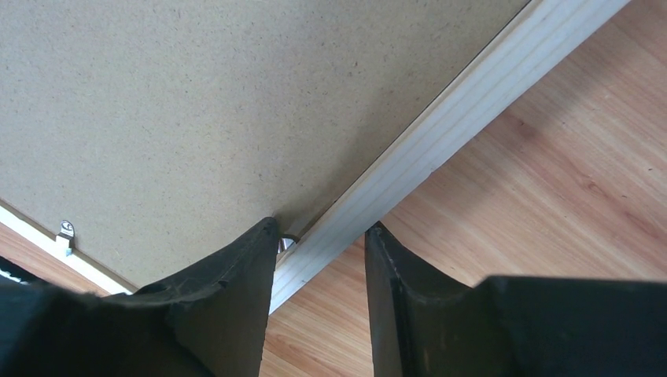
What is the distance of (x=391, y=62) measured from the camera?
118 mm

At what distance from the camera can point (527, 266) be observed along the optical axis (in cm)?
16.5

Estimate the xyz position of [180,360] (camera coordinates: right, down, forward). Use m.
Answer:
(-0.028, 0.033, 0.063)

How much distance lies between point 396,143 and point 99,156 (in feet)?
0.462

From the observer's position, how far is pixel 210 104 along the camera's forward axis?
0.451 ft

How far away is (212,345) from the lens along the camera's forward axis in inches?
2.95

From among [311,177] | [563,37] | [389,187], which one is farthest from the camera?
[311,177]

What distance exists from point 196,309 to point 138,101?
0.112 m

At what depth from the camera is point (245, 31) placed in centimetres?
12.4

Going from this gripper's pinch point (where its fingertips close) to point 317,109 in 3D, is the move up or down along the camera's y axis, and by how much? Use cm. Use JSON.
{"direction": "up", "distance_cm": 4.8}

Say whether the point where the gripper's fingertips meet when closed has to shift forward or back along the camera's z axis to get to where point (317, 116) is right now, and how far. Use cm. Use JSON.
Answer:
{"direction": "back", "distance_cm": 1.8}

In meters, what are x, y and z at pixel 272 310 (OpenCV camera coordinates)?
(-0.029, 0.063, 0.170)

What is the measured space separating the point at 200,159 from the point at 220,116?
0.024m

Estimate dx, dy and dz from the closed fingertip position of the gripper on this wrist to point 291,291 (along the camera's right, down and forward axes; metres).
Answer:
(-0.012, 0.032, 0.010)

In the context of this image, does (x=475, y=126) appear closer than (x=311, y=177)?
Yes

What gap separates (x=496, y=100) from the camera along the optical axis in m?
0.101

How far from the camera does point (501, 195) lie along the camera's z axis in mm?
153

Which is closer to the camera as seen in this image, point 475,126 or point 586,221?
point 475,126

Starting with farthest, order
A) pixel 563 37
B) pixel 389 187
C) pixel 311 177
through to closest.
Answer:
1. pixel 311 177
2. pixel 389 187
3. pixel 563 37

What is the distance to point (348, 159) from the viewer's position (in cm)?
13.6

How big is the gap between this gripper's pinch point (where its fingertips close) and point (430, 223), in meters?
0.057

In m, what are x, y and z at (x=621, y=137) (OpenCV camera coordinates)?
(0.117, -0.020, 0.134)

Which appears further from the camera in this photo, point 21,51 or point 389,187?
point 21,51

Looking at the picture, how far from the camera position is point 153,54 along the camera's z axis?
0.133 metres

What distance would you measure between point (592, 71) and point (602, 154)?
3.5cm

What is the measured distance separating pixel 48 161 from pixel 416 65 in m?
0.183

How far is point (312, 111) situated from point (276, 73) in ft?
0.064
